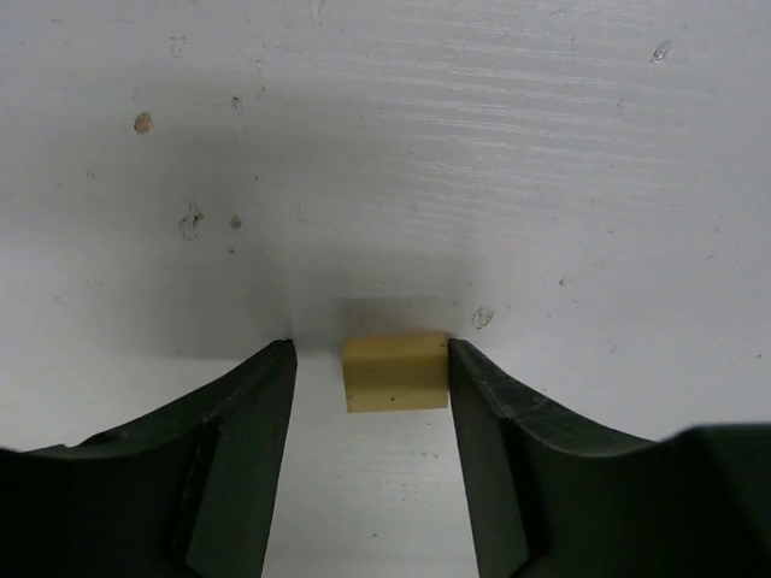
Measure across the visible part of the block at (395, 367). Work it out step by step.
Real size ≈ 2.3 cm
Edge pixels: (394, 336), (397, 410)
Size in pixels = √((397 − 394)² + (410 − 336)²) = 74 px
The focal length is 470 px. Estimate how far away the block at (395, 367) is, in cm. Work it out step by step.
Depth = focal length × real size ÷ size in pixels = 470 × 2.3 ÷ 74 = 14.6 cm
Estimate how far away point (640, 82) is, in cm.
11.7
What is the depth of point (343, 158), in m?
0.12
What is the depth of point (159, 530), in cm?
6.3
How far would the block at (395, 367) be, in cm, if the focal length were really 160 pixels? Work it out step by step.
Depth = focal length × real size ÷ size in pixels = 160 × 2.3 ÷ 74 = 5.0 cm
